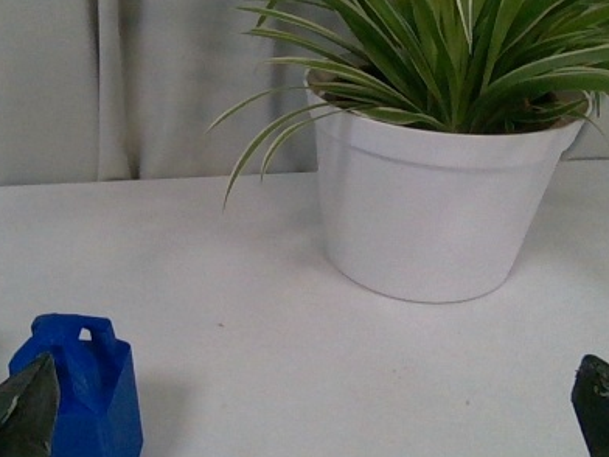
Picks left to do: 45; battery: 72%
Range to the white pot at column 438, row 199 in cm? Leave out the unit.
37.7
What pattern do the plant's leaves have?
The leaves are green with pale stripes running along their length.
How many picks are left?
There are 45 picks left to do.
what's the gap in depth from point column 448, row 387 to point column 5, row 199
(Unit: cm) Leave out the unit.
17.0
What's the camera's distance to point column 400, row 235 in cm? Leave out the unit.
40.2
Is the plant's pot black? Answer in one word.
White
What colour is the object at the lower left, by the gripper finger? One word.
Blue
